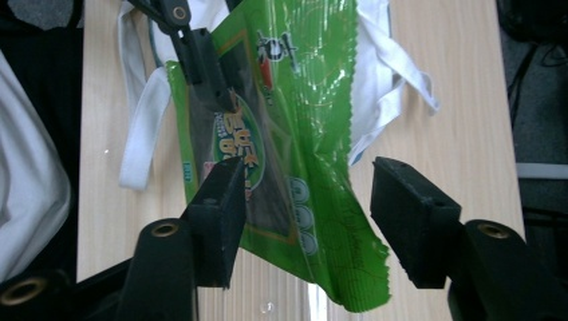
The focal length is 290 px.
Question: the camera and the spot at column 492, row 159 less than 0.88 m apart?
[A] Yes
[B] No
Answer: A

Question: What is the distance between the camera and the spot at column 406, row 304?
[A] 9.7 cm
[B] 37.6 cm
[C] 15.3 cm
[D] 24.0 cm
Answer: B

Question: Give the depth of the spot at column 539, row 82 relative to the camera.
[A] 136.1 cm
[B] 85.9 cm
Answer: A

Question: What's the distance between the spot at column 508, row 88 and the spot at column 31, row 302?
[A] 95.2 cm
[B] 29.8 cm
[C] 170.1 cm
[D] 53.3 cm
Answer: C

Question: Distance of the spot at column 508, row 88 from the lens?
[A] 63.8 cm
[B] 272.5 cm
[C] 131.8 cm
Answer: C

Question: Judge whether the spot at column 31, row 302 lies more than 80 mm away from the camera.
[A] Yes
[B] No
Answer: B

